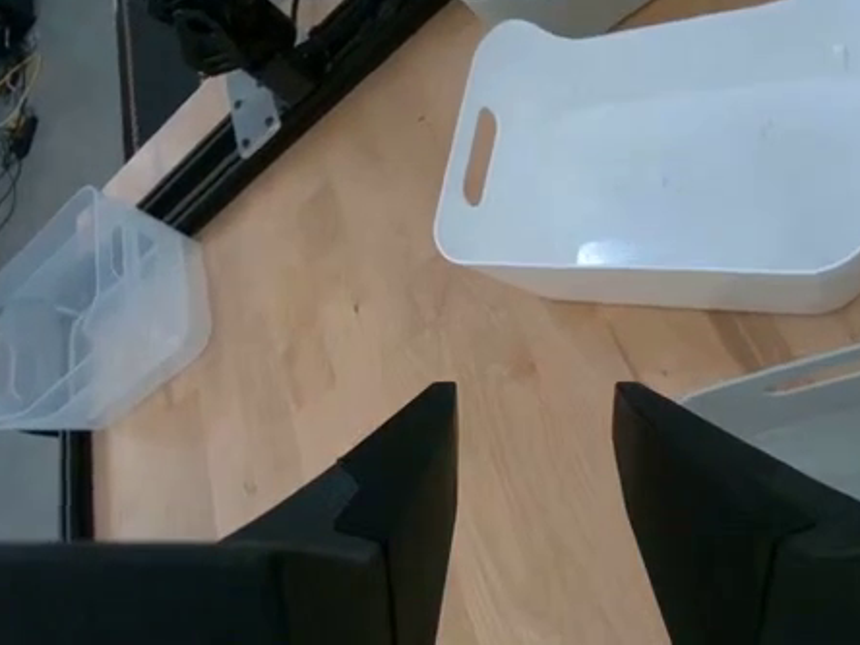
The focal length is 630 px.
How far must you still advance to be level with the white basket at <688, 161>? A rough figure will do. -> Approx. 24cm.
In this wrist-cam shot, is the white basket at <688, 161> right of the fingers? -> Yes
